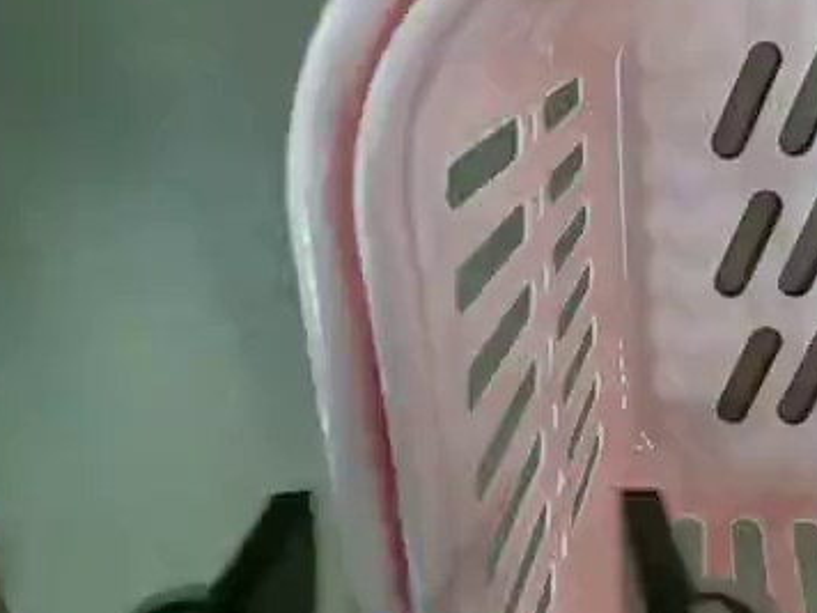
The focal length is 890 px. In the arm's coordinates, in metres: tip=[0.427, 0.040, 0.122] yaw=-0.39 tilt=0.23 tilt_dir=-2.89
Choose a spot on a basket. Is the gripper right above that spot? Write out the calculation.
Basket: at (772, 132)
Going straight down, the gripper lands at: (472, 522)
Gap right in the image: about 0.057 m
Gap up in the image: about 0.050 m
Image right, in the arm's axes = (cos(yaw), sin(yaw)) = (cos(-0.39), sin(-0.39)) = (0.925, -0.380)
Image up, in the arm's axes = (-sin(yaw), cos(yaw)) = (0.380, 0.925)
Move = gap right * image right + gap up * image up = 0.057 * (0.925, -0.380) + 0.050 * (0.380, 0.925) = (0.072, 0.025) m
Goal = tip + move = (0.427, 0.040) + (0.072, 0.025) = (0.499, 0.065) m
Distance to move = sqrt(0.072^2 + 0.025^2) = 0.076 m
Lined up (within 0.02 m)? 0.076 >= 0.02, so no
